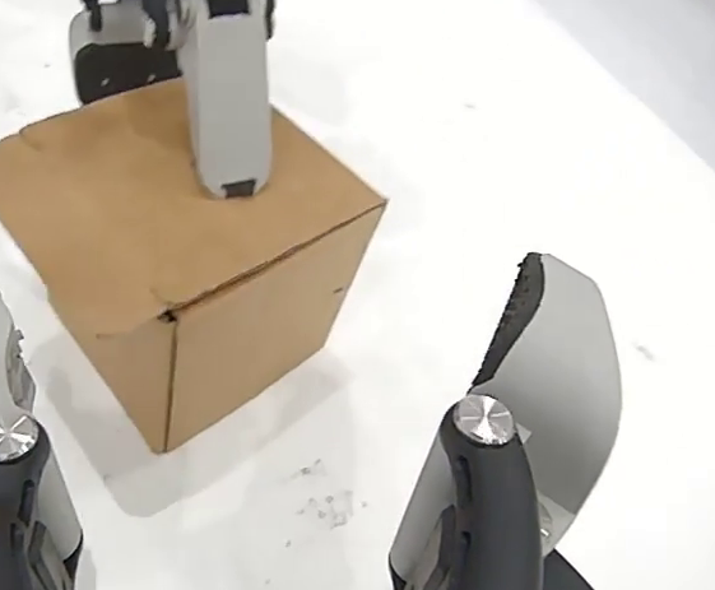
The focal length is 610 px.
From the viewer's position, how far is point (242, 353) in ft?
0.595

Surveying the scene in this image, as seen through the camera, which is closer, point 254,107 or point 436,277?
point 254,107

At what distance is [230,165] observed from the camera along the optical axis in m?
0.155

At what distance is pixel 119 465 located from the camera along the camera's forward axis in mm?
198

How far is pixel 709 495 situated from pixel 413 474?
0.397 ft

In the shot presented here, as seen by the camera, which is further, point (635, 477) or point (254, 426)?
point (635, 477)

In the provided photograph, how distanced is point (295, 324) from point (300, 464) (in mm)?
54

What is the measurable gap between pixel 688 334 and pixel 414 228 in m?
0.138

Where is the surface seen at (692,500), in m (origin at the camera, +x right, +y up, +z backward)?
(0.124, -0.079, -0.256)

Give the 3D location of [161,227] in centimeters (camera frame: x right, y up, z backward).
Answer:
(-5.0, 1.6, -14.5)

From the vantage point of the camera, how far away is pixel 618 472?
0.255 m

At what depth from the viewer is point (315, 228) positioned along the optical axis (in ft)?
0.527

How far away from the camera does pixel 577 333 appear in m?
0.095

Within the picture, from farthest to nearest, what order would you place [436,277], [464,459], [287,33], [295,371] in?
[287,33] → [436,277] → [295,371] → [464,459]

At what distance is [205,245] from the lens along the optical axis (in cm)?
14.7

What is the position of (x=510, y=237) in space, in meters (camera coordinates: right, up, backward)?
(0.070, 0.028, -0.322)

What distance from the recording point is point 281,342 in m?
0.199

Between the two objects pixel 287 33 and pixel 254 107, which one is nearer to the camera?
pixel 254 107

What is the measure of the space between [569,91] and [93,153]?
35.7 centimetres

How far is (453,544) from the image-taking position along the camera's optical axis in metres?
0.076

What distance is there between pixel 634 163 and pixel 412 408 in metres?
0.238

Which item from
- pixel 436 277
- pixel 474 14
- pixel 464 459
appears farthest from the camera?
pixel 474 14

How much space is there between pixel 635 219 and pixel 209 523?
10.92 inches
